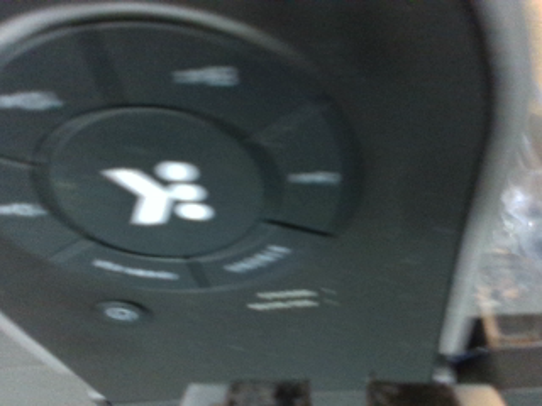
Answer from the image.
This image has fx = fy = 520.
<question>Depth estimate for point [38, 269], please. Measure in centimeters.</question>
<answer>It's 11.0 cm away.</answer>
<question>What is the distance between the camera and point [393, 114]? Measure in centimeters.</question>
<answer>Roughly 7.6 cm from the viewpoint.</answer>
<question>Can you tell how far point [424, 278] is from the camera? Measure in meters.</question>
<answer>Looks like 0.113 m.</answer>
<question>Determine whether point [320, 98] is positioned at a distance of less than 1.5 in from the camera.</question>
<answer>No.</answer>
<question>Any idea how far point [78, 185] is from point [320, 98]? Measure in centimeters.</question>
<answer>roughly 4.3 cm</answer>
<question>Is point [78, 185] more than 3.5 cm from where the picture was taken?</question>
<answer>Yes.</answer>
